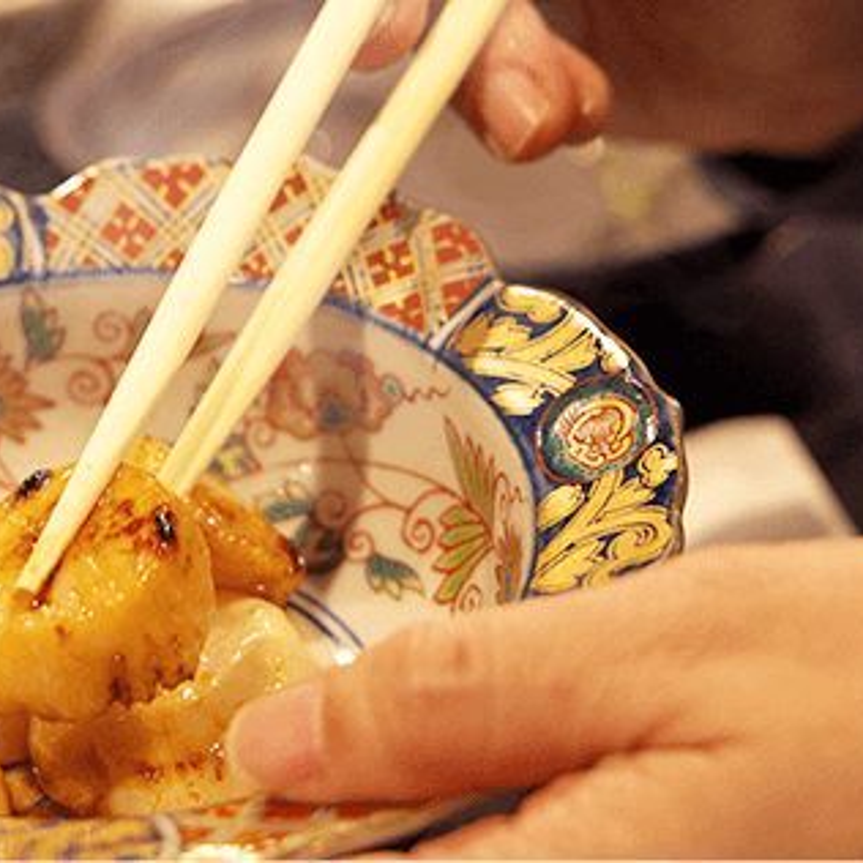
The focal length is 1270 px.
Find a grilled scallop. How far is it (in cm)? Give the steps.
Location: (173, 725)
Edges: (61, 804), (296, 634)
Size in pixels = sqrt((296 - 61)^2 + (804 - 634)^2) = 290 px
True size ≈ 4.1 cm
Distance from the camera = focal length * true size / size in pixels = 1270 * 4.1 / 290 = 18.0 cm
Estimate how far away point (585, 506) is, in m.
0.178
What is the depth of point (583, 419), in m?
0.190
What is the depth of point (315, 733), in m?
0.146
